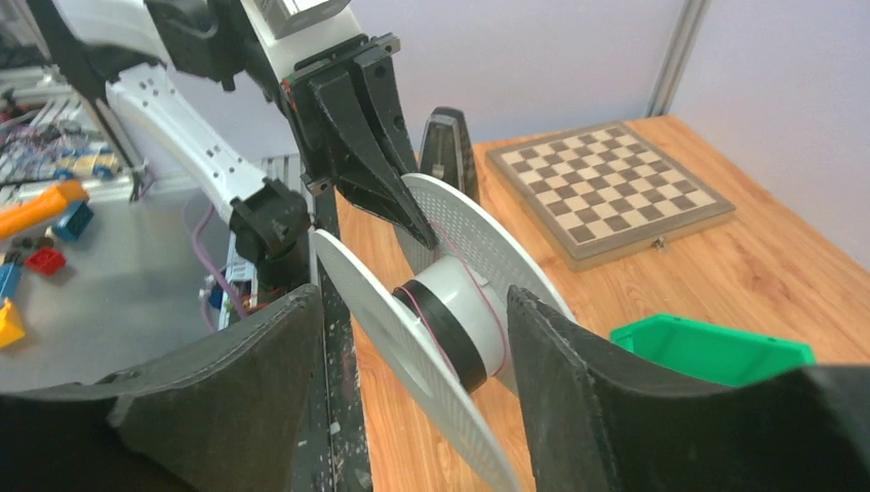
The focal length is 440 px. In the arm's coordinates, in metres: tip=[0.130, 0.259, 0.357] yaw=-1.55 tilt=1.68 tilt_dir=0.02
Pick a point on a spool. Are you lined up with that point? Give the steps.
Spool: pixel (452, 309)
Going straight down, the gripper lands: below the image
Error right in the image: about 0.017 m
Error up in the image: about 0.062 m
Image right, in the arm's axes = (cos(yaw), sin(yaw)) = (cos(-1.55), sin(-1.55)) = (0.021, -1.000)
Image up, in the arm's axes = (-sin(yaw), cos(yaw)) = (1.000, 0.021)
Move = error right * image right + error up * image up = 0.017 * (0.021, -1.000) + 0.062 * (1.000, 0.021) = (0.062, -0.016) m
Goal = tip + move = (0.130, 0.259) + (0.062, -0.016) = (0.192, 0.243) m
Distance to move = sqrt(0.062^2 + (-0.016)^2) = 0.064 m
Lined up (within 0.02 m)? 0.064 >= 0.02, so no
